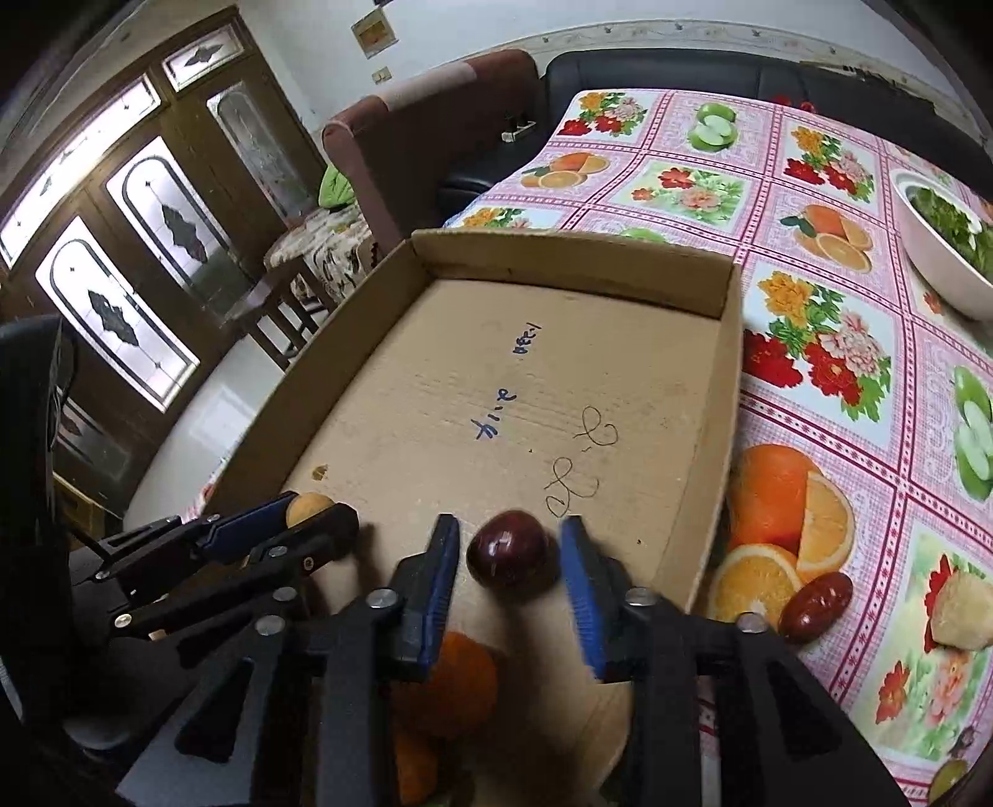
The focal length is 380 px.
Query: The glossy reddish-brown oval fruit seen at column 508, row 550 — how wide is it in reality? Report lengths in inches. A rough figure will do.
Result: 1 in
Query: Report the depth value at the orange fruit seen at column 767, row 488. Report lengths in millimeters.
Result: 124 mm
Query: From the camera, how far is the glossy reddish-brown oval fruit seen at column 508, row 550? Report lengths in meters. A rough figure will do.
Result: 0.11 m
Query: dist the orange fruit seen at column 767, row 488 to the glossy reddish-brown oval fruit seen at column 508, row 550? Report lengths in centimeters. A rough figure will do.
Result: 10 cm
